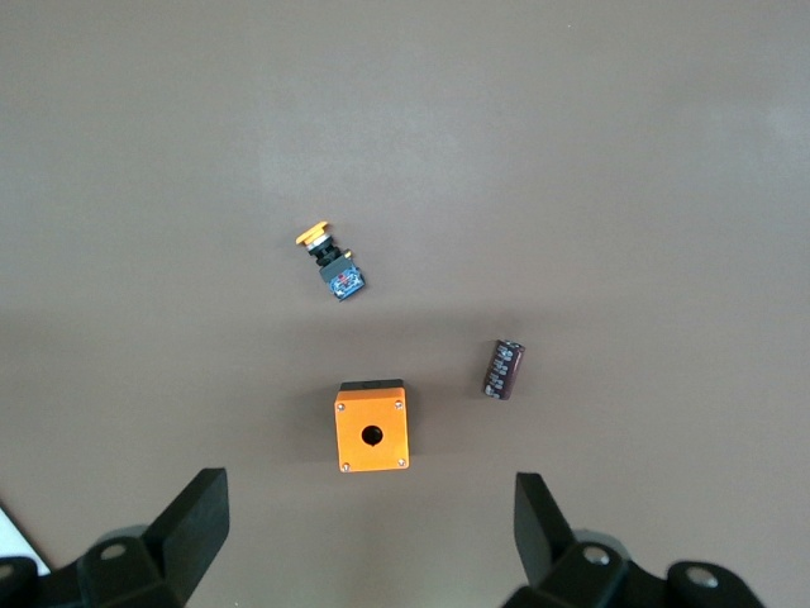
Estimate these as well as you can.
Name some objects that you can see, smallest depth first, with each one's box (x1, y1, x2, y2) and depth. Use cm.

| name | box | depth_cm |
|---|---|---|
| yellow push button switch | [334, 380, 410, 472] | 51.2 |
| black cylindrical capacitor | [483, 339, 525, 400] | 53.3 |

